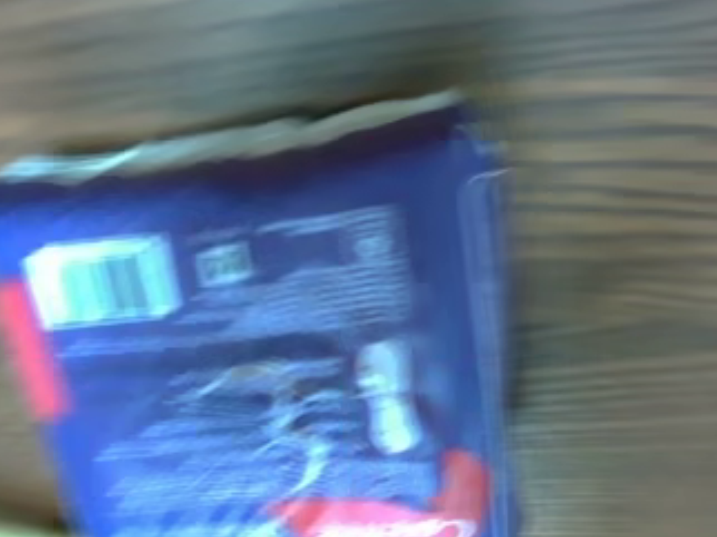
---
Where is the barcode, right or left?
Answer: left
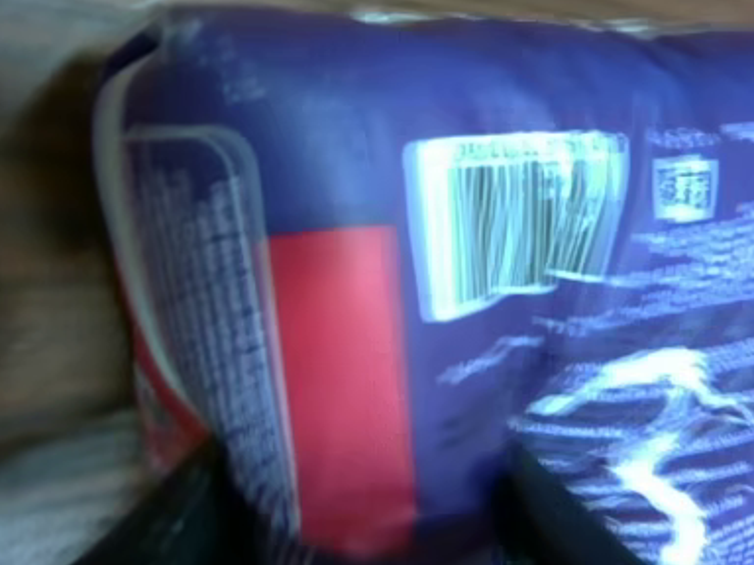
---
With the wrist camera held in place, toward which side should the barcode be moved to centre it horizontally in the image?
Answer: left
